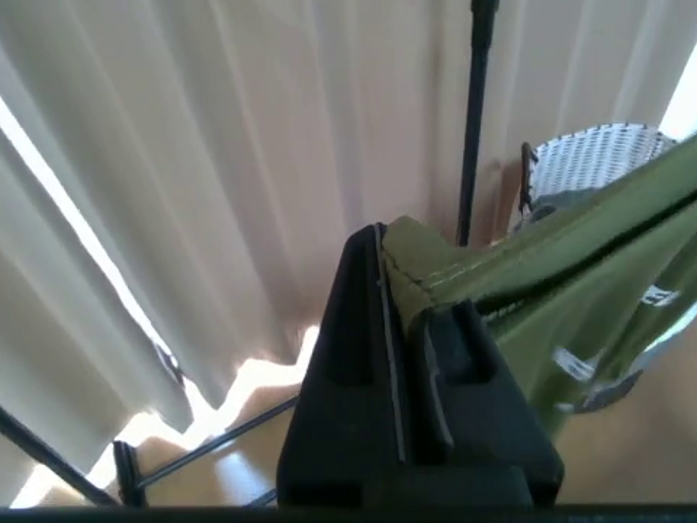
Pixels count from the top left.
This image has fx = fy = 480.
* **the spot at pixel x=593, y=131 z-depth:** 95.5 centimeters
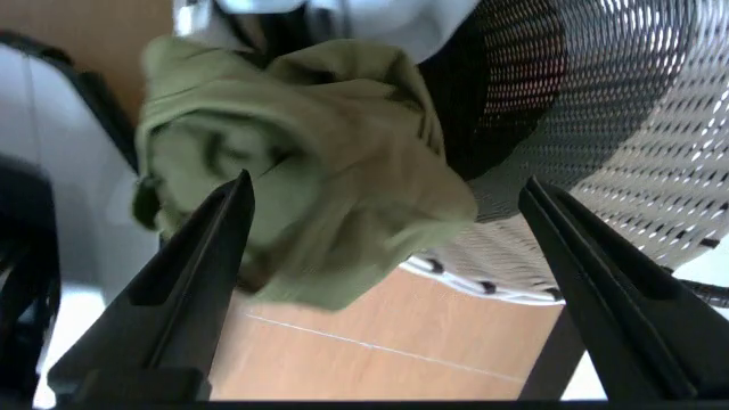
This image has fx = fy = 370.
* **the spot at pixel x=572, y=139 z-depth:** 47.4 centimeters
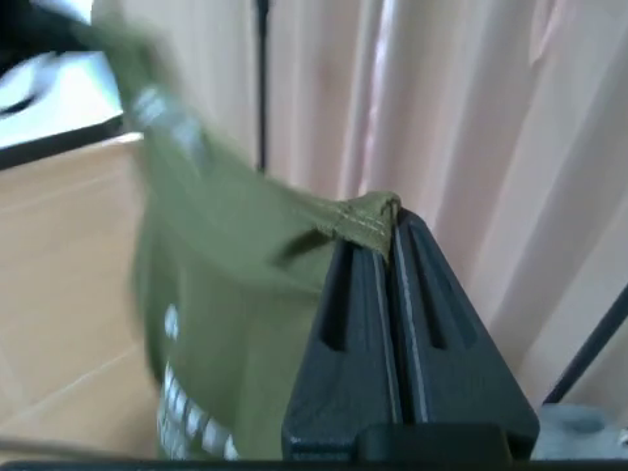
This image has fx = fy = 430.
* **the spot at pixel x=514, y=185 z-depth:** 77.5 centimeters
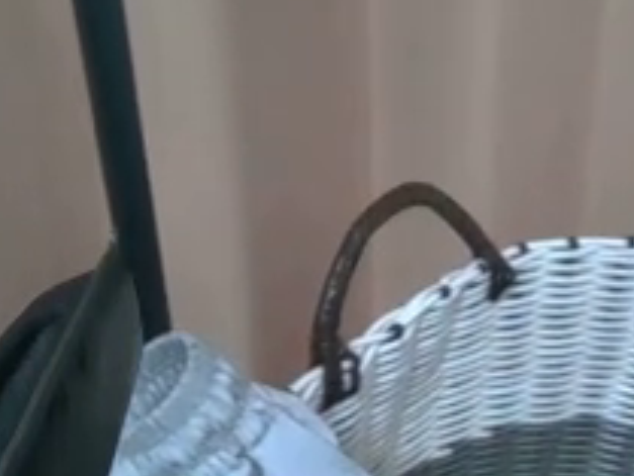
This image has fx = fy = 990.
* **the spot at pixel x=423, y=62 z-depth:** 64.8 centimeters
